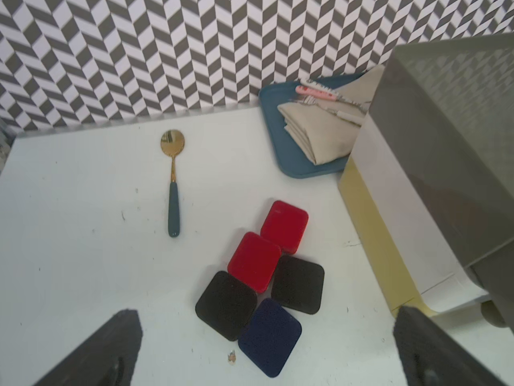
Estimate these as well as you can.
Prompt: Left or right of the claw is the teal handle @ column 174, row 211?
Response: From what I can see, left.

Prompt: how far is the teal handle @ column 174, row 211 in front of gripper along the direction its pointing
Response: Estimated 26.0 centimeters.

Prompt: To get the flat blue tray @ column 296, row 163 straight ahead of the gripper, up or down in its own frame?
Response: It's down.

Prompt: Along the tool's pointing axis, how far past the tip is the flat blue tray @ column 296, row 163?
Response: About 33.8 centimeters.

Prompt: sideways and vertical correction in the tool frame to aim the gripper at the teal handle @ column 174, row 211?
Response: You'd move 11.4 centimeters to the left and 15.6 centimeters down.

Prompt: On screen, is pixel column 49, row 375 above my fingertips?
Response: No.

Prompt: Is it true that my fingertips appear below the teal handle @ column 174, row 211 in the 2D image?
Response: Yes.

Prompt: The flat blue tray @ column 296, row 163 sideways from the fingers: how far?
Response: Estimate: 7.6 centimeters to the right.

